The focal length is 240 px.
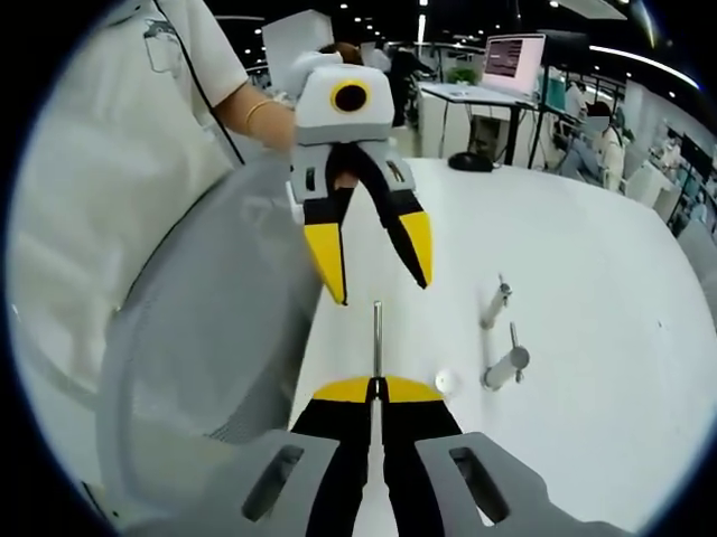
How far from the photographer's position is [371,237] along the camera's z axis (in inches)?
13.47

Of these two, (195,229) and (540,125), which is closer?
(195,229)

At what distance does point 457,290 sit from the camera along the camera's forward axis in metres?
0.268

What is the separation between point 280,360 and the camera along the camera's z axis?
0.282m

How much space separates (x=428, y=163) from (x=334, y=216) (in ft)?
1.486

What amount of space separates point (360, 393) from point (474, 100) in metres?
0.634

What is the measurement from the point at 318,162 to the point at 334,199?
3.8 cm

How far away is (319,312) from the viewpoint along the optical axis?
265mm

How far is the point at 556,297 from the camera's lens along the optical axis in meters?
0.241

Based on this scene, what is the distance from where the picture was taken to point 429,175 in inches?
18.27

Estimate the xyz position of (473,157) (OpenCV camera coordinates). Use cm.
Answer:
(23.4, -26.3, 45.8)

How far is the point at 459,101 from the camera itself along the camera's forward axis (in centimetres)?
43.4

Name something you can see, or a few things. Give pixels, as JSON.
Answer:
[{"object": "thin cotter pin", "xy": [378, 337]}]

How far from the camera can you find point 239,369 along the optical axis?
232 mm

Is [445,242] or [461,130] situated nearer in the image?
[445,242]

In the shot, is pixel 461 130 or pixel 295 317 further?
pixel 461 130

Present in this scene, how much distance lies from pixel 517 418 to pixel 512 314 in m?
0.120

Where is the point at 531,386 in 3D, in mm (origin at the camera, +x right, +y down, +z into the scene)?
(163, 115, 179)
